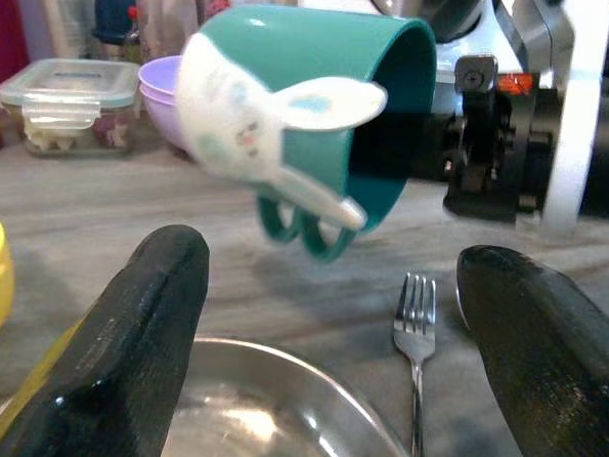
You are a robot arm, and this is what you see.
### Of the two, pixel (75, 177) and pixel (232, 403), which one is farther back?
pixel (75, 177)

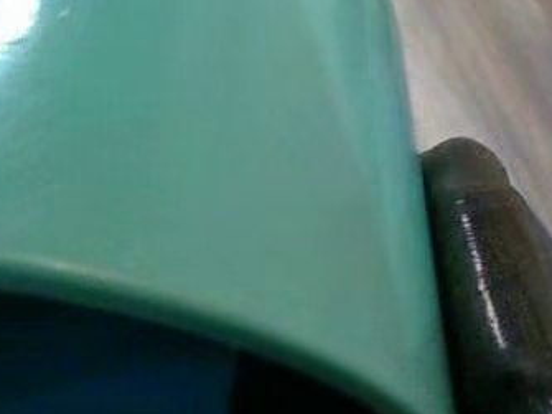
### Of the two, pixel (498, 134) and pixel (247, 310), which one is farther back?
pixel (498, 134)

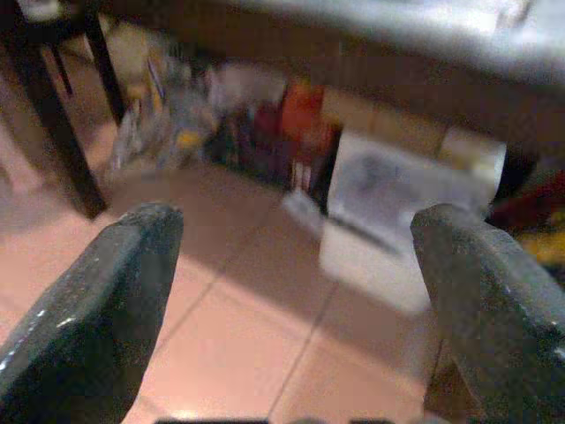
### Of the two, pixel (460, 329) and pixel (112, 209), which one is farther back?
pixel (112, 209)

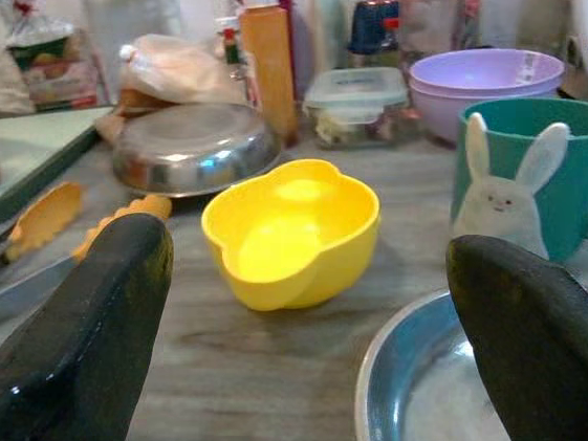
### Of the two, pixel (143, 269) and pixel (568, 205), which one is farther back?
pixel (568, 205)

